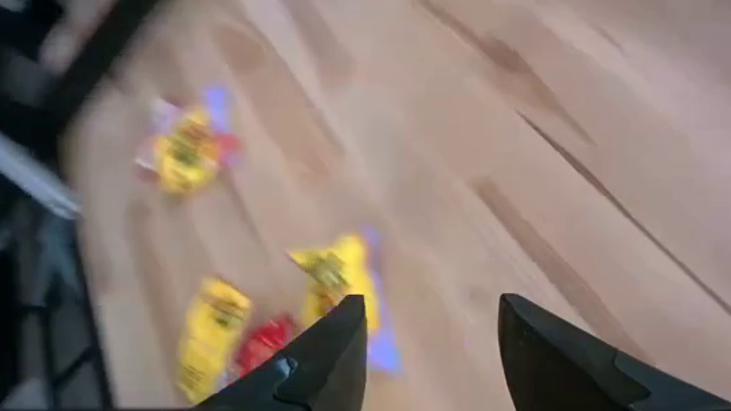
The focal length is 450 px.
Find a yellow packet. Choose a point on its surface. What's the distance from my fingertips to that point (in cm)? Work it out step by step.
Where the fingertips would meet: at (444, 318), depth ≈ 10.9 cm
Yellow packet: at (219, 311), depth ≈ 29.4 cm
Ahead = object depth − fingertip depth = 29.4 − 10.9 = 18.5 cm
Right of the fingertips ≈ -13.1 cm
Down from the fingertips ≈ 2.7 cm
Distance = √(ahead² + right² + down²) = √(18.5² + (-13.1)² + 2.7²) = 22.8 cm
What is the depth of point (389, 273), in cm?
25.1
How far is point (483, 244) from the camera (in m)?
0.226
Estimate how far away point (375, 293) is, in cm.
24.6
